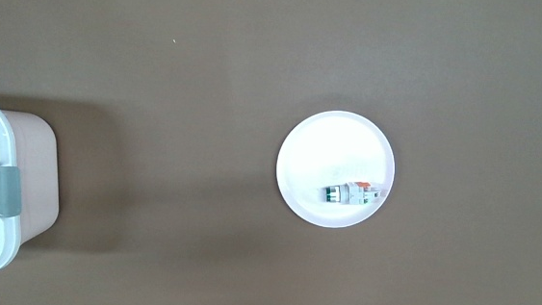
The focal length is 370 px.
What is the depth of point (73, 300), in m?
0.656
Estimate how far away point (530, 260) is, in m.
0.616
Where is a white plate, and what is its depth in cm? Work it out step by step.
Position in the image: (337, 147)
Edges: (294, 211), (377, 128)
Span in the image = √((377 - 294)² + (211 - 128)²) = 117 px
True span ≈ 18.4 cm
Depth = focal length · true span / span in the image = 370 · 18.4 / 117 = 58.2 cm
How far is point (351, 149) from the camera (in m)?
0.589
